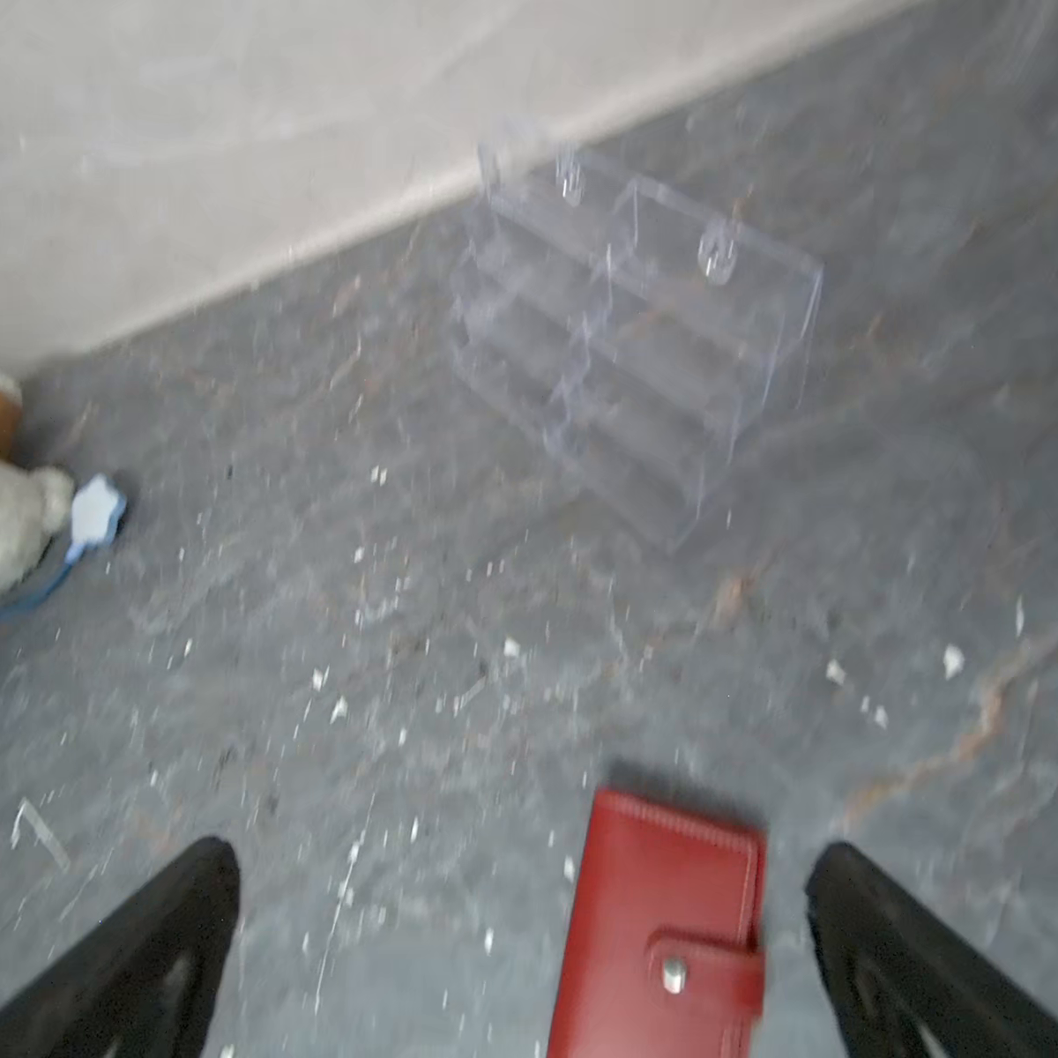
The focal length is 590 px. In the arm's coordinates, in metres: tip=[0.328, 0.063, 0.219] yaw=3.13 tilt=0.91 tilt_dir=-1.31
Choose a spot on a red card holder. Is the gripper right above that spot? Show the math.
Red card holder: at (659, 989)
Spot straight below the gripper: (662, 821)
Offset right in the image ≈ -0.006 m
Offset up in the image ≈ -0.060 m
Image right, in the arm's axes = (cos(yaw), sin(yaw)) = (cos(3.13), sin(3.13)) = (-1.000, 0.012)
Image up, in the arm's axes = (-sin(yaw), cos(yaw)) = (-0.012, -1.000)
Move = offset right * image right + offset up * image up = -0.006 * (-1.000, 0.012) + (-0.060) * (-0.012, -1.000) = (0.007, 0.060) m
New position = tip + move = (0.328, 0.063) + (0.007, 0.060) = (0.335, 0.123) m
Length of the move = sqrt(0.007^2 + 0.060^2) = 0.060 m
Lined up (within 0.02 m)? 0.060 >= 0.02, so no
